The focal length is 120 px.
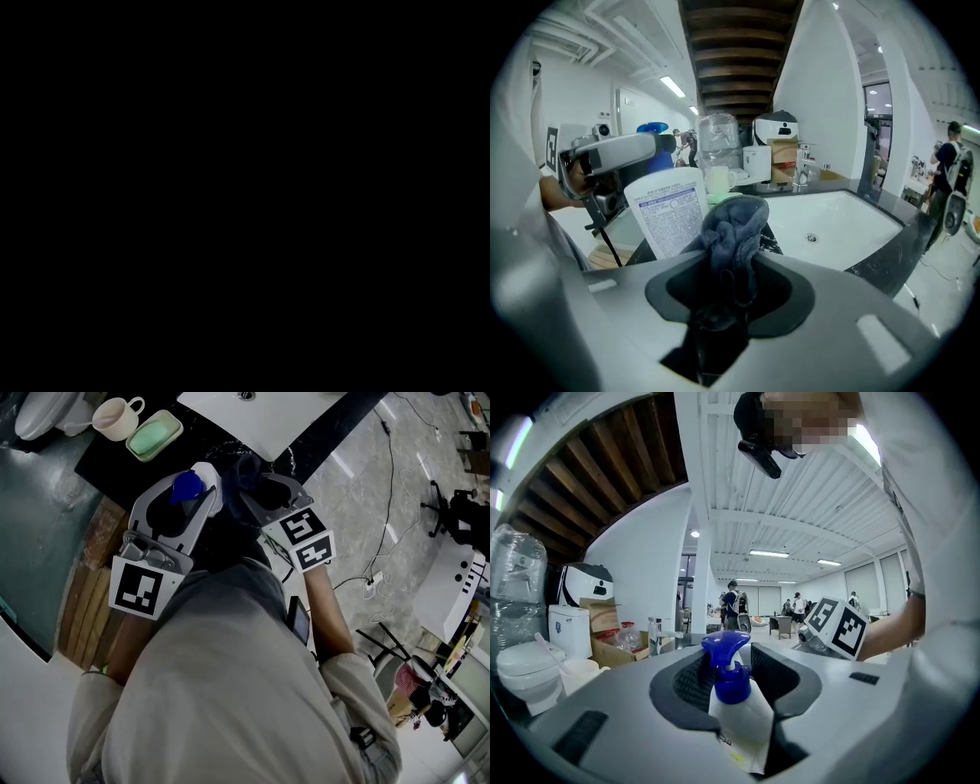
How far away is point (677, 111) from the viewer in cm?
333.5

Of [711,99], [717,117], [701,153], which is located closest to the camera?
[717,117]

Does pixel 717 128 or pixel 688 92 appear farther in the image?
pixel 688 92

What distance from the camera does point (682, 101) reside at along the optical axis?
317.0 centimetres

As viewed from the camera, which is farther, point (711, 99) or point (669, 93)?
point (669, 93)

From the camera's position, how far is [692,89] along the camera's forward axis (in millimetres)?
2411

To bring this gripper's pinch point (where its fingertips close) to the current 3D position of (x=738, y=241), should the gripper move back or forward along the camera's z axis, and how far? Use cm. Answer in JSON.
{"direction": "back", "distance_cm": 2.0}

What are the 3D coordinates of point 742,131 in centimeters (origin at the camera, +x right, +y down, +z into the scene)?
(17.3, -111.3, 195.3)

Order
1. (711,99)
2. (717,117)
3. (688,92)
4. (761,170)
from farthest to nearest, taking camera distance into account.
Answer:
(688,92), (711,99), (717,117), (761,170)

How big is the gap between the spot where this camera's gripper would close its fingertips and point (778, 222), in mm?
285

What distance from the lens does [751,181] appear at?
1.07 m

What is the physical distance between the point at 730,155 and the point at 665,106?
2.98 metres

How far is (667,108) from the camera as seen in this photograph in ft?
8.75

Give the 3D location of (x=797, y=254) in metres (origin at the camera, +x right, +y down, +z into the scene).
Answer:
(0.220, 0.209, 0.343)

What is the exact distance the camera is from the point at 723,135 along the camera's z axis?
4.208 ft

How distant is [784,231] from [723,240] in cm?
37.3

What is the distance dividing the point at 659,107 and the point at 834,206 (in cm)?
376.9

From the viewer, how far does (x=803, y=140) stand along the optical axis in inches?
50.26

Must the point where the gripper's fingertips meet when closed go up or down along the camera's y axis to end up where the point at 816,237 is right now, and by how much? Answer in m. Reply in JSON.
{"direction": "down", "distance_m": 0.121}

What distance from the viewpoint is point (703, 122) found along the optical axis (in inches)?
47.83

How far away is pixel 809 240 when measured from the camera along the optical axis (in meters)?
0.38

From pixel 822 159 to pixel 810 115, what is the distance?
0.53 metres

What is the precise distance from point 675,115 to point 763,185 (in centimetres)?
429.8

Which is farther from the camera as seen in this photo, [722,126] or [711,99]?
[711,99]

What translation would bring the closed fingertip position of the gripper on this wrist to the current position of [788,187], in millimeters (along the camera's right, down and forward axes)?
(233, -75, 338)

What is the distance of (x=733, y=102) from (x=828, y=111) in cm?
157.8

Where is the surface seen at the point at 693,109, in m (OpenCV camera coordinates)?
(-1.535, -3.256, 3.811)
